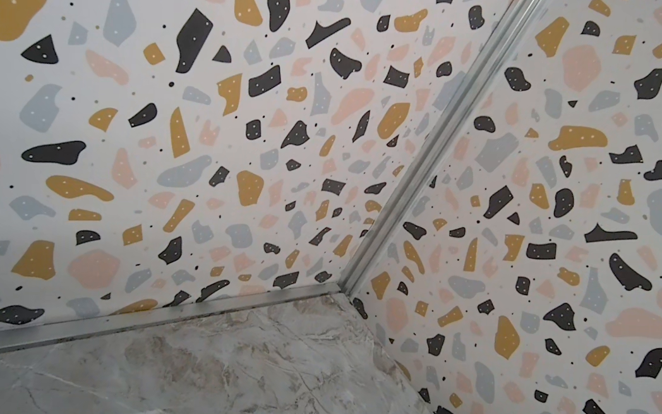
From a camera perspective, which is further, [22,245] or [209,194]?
[209,194]

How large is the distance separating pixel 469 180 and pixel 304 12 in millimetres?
411

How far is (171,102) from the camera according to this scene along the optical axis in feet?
1.423

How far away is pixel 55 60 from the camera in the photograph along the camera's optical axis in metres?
0.345

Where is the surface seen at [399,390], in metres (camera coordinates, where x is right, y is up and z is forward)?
(0.113, -0.286, 0.709)

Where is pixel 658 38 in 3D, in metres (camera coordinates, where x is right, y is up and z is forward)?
(0.433, 0.209, 0.564)

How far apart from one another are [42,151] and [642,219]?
2.323 ft

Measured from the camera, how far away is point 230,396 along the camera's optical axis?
1.745 ft

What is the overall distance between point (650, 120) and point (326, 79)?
0.435m

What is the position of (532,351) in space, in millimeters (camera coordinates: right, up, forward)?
(311, -208, 660)

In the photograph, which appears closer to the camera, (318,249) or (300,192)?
(300,192)

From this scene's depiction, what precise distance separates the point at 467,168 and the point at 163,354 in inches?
21.32

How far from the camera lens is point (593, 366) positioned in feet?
1.997

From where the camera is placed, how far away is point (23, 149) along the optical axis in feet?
1.217

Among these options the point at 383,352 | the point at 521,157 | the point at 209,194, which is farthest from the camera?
the point at 383,352

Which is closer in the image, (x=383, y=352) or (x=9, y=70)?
(x=9, y=70)

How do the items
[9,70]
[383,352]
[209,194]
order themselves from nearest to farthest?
[9,70] < [209,194] < [383,352]

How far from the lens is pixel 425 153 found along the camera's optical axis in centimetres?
77.2

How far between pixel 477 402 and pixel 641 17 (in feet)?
1.934

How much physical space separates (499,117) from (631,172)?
0.200 meters

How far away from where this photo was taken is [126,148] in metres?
0.434

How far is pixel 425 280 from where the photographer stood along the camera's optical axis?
30.85 inches

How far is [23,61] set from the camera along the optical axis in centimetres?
33.2
